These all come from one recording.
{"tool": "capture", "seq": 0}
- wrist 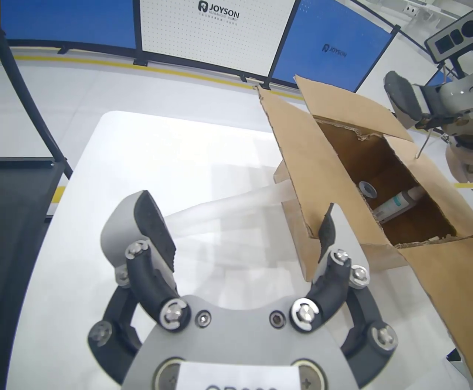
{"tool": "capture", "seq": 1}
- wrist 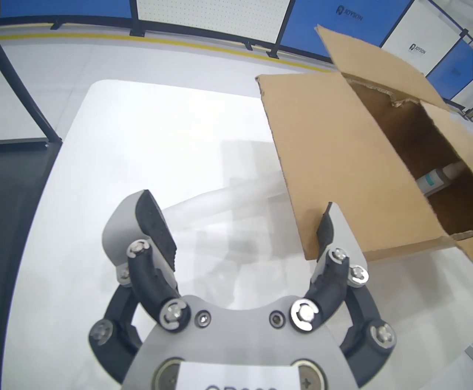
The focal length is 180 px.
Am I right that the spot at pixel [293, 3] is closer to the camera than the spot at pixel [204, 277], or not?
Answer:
No.
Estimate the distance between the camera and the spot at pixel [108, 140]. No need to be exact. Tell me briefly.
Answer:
Approximately 29 cm.
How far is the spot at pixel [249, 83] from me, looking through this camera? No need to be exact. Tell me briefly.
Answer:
That's 171 cm.
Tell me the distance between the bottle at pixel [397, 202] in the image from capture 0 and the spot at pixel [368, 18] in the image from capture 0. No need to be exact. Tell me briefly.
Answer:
About 272 cm.
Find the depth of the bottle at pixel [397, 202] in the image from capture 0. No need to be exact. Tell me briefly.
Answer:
Its depth is about 37 cm.
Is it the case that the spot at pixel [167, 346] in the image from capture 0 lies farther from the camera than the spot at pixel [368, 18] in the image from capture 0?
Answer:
No.
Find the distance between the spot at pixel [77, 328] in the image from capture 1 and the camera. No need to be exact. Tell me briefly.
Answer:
It's about 17 cm away.
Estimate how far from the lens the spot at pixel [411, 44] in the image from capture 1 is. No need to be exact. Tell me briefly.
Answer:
About 204 cm from the camera.
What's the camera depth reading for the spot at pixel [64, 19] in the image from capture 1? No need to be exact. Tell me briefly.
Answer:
Looks like 146 cm.
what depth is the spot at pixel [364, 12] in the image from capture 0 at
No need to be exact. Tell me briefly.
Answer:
I'd say 173 cm.
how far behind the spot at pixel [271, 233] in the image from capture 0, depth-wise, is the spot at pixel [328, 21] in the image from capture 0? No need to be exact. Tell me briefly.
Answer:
By about 144 cm.
